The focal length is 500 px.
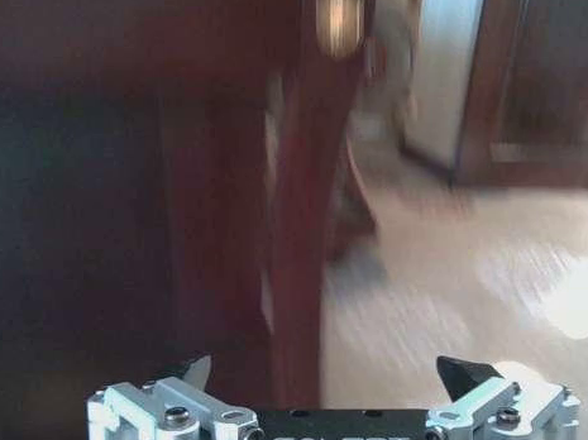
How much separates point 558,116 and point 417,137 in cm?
57.8

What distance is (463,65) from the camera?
74.71 inches

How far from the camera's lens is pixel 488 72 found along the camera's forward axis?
183.7 cm

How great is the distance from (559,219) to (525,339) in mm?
820

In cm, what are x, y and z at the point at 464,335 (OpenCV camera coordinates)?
(42.0, 28.4, 119.1)

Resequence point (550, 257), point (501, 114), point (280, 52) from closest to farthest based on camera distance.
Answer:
point (280, 52) → point (550, 257) → point (501, 114)

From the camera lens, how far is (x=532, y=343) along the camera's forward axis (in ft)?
3.84

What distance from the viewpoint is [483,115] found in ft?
6.25

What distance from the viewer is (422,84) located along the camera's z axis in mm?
2209

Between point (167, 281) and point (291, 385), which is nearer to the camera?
point (291, 385)

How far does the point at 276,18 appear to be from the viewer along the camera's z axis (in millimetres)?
415

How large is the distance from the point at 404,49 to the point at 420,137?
42.87 inches

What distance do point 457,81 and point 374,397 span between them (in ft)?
4.54

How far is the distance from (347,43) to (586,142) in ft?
6.49

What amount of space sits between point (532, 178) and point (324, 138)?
71.33 inches

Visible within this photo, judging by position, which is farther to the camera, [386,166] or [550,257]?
[386,166]

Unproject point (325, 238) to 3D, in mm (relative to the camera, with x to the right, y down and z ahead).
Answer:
(39, 23, 602)

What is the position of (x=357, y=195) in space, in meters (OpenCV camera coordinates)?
(0.175, -0.067, 1.365)

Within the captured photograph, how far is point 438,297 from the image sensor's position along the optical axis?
132.9cm

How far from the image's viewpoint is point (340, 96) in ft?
1.56

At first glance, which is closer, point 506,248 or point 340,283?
point 340,283

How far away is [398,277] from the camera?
55.85 inches

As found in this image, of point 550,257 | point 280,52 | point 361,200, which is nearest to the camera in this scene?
point 280,52
